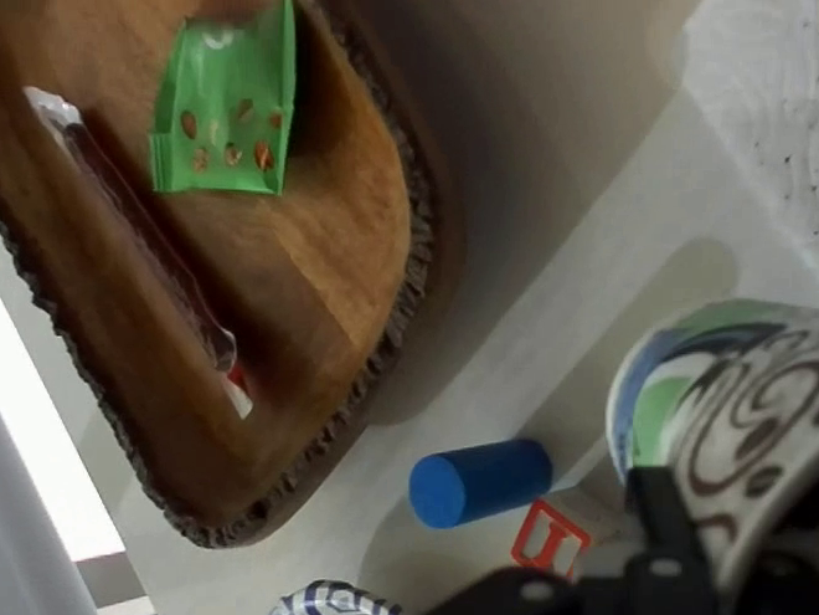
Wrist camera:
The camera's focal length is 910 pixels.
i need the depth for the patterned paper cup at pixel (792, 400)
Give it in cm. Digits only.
13.9

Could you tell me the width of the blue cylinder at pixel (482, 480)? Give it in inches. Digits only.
1.1

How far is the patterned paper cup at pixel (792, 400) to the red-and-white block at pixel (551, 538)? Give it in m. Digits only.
0.225

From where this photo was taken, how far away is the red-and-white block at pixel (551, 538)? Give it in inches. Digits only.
14.1

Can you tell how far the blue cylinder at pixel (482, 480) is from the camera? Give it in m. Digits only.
0.352

